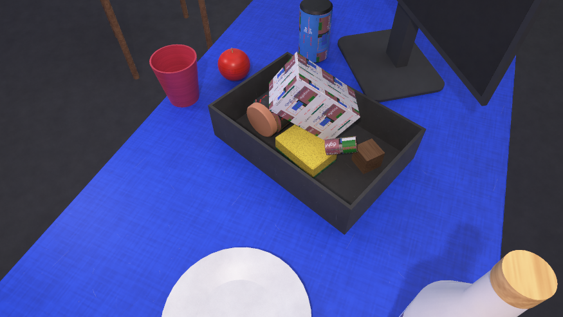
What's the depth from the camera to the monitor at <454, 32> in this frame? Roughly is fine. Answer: About 0.56 meters.
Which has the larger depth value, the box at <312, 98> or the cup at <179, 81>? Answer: The cup.
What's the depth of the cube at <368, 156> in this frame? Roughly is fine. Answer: About 0.61 meters.
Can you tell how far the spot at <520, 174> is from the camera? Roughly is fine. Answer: About 1.40 meters.
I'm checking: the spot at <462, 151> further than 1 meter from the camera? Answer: No.
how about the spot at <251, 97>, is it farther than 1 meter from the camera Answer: No.
